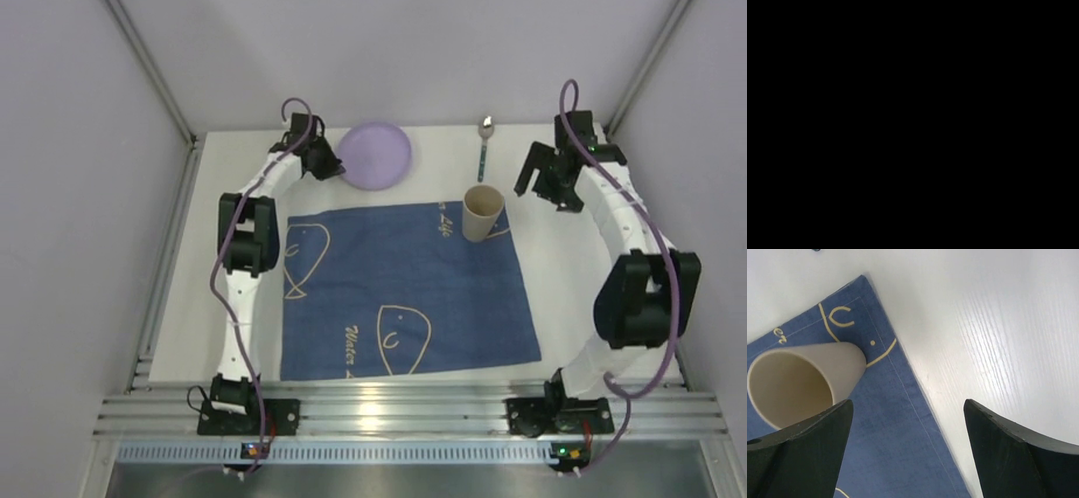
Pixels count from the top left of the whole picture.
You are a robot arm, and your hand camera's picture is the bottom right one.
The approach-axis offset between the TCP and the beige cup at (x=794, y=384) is 6 cm.
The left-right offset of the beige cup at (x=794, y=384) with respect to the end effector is 14 cm left.
